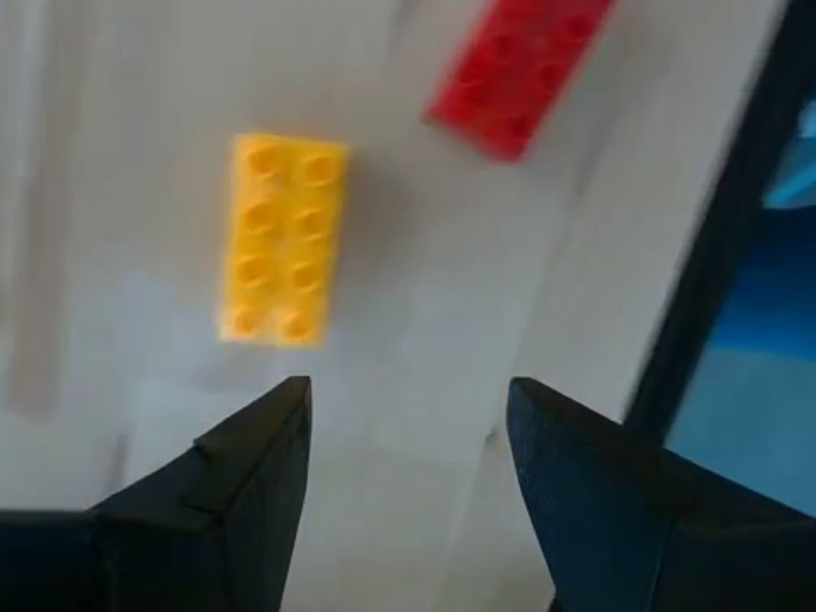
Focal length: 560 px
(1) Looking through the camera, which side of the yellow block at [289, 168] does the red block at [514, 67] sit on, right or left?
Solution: right
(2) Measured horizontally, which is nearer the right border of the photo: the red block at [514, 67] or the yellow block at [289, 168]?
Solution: the red block
